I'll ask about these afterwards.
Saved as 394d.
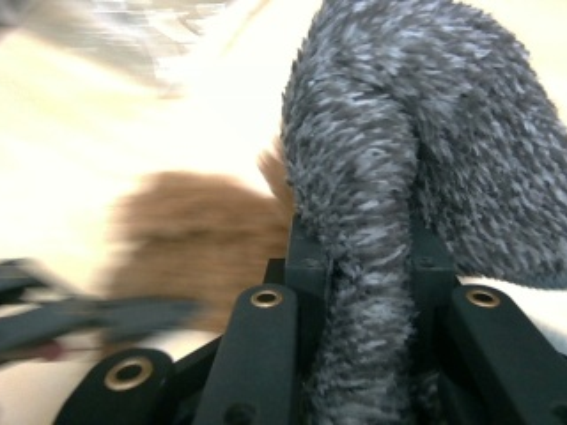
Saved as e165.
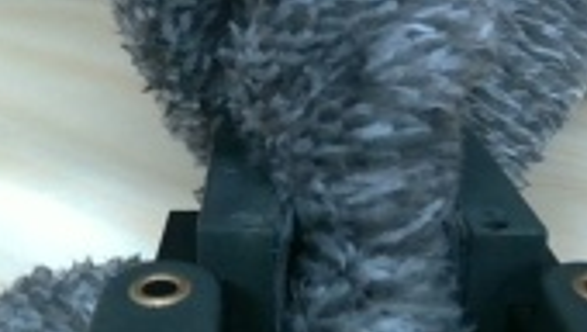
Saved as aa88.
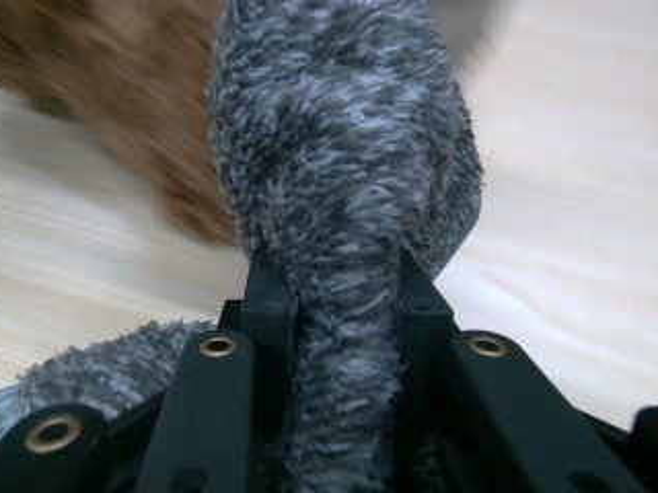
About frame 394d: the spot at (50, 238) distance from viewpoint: 28.1 centimetres
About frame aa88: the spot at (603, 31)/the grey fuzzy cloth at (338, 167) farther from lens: The spot at (603, 31)
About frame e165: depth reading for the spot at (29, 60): 20.8 centimetres
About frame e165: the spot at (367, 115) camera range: 7.5 centimetres
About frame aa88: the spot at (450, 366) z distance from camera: 7.1 centimetres
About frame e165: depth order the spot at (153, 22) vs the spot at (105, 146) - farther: The spot at (105, 146)
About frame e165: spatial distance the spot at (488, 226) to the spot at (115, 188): 13.4 centimetres
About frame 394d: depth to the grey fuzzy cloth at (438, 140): 8.8 centimetres
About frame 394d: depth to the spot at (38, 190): 30.3 centimetres
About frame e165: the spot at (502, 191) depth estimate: 8.3 centimetres
